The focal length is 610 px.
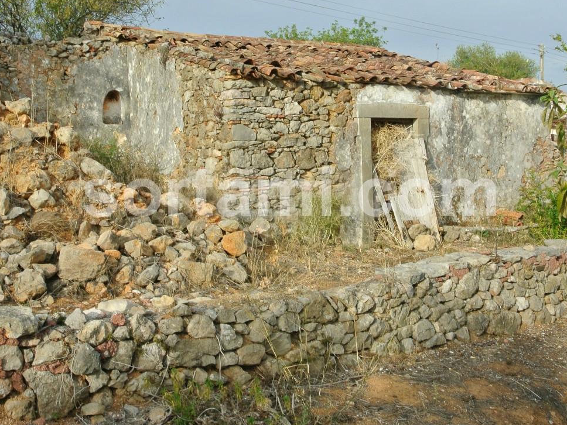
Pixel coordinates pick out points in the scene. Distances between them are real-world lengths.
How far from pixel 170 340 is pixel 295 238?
327cm

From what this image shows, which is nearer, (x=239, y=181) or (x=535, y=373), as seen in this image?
(x=535, y=373)

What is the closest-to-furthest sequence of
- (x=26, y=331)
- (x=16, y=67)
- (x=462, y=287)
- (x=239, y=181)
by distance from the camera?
(x=26, y=331) → (x=462, y=287) → (x=239, y=181) → (x=16, y=67)

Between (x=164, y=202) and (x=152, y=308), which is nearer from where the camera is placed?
(x=152, y=308)

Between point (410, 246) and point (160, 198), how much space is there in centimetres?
350

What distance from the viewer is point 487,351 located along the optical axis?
6297 mm

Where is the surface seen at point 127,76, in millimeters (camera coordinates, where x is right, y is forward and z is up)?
(-2791, 10927, 2427)

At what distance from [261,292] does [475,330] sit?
250 centimetres

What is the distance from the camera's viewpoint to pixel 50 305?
5.42 meters

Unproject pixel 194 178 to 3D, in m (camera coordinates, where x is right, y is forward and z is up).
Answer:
(-1.26, 8.72, 0.49)

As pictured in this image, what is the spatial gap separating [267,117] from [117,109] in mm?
3931

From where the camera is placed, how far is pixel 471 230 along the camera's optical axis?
30.5ft

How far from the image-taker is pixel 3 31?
14.4m

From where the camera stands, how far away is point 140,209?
7189mm

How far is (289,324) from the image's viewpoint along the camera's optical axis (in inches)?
205

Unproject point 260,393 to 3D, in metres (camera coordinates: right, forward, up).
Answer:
(-0.17, 4.55, -1.33)

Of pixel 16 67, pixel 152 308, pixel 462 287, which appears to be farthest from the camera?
pixel 16 67

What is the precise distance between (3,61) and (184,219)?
5.29m

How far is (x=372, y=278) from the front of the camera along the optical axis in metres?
6.05

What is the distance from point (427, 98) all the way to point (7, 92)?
6.92 metres

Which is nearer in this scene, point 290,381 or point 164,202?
point 290,381

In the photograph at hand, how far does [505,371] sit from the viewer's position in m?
5.80

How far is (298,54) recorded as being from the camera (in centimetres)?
1046
